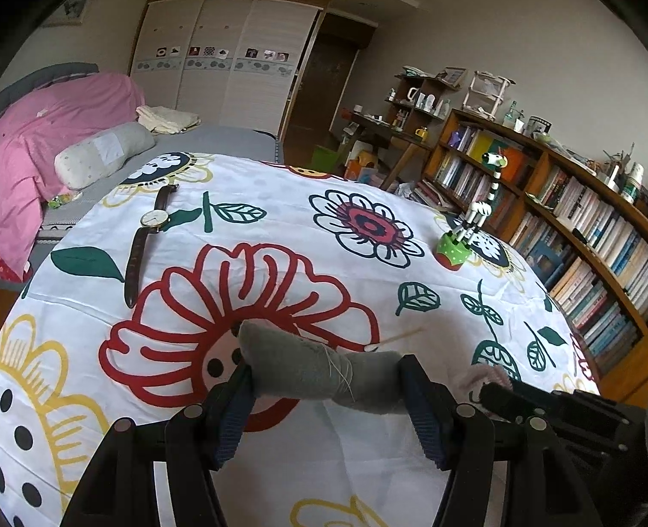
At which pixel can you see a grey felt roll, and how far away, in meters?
(313, 365), 0.106 meters

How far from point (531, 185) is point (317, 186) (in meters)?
1.054

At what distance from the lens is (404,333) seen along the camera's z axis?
207mm

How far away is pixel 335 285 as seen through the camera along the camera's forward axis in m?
0.227

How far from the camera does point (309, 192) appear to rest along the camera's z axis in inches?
13.86

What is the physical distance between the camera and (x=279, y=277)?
21.5 centimetres

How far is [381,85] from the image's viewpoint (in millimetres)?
2886

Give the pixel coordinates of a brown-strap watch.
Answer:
(152, 221)

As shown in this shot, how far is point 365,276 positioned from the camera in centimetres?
24.9

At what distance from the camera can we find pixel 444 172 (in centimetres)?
151.8

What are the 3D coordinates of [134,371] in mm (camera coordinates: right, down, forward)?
(-117, 62, 120)

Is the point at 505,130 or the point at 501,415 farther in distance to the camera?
the point at 505,130

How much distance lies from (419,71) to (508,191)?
1.582 m

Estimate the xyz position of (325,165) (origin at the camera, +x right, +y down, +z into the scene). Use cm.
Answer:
(1.4, -107.6, 276.0)

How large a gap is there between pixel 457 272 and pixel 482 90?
154.8 centimetres

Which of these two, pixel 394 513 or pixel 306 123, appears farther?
pixel 306 123

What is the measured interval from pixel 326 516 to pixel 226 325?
13.6 cm

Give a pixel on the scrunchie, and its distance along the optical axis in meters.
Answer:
[486, 376], 0.139 meters

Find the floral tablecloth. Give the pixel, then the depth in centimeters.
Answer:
[287, 228], 27.3 centimeters

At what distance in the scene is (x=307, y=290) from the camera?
0.213 meters

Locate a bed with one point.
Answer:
(73,129)
